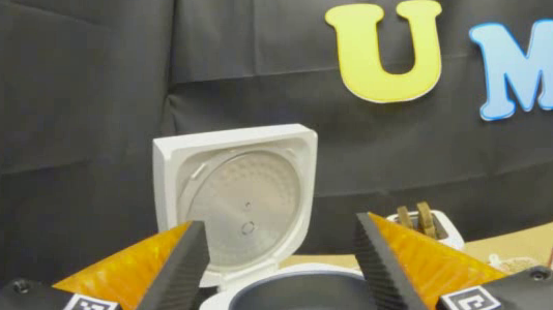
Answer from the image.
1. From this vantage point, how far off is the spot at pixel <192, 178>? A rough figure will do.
The depth is 387 millimeters.
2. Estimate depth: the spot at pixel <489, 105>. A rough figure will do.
The spot at pixel <489, 105> sits about 816 millimeters away.
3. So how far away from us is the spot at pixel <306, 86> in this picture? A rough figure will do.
I'd estimate 929 millimeters.
